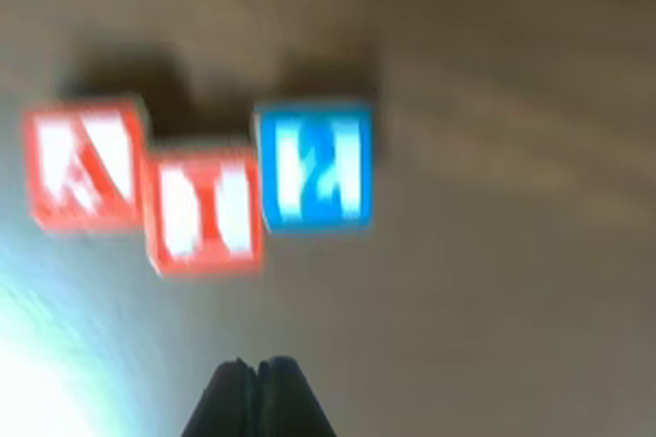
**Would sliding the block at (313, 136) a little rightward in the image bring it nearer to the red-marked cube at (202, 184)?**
No

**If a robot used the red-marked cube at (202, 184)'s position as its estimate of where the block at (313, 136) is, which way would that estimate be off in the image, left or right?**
Left

